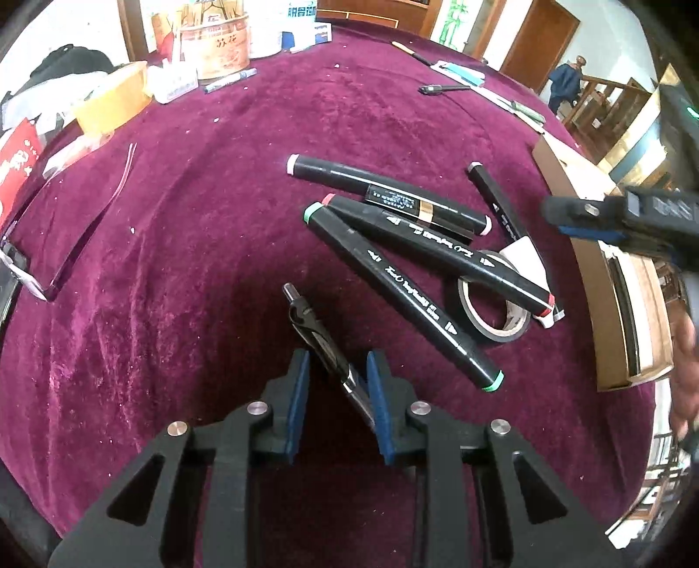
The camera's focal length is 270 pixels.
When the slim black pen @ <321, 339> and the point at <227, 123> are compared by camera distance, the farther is the point at <227, 123>.
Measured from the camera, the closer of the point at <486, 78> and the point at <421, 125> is the point at <421, 125>.
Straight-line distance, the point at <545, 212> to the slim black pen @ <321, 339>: 163 millimeters.
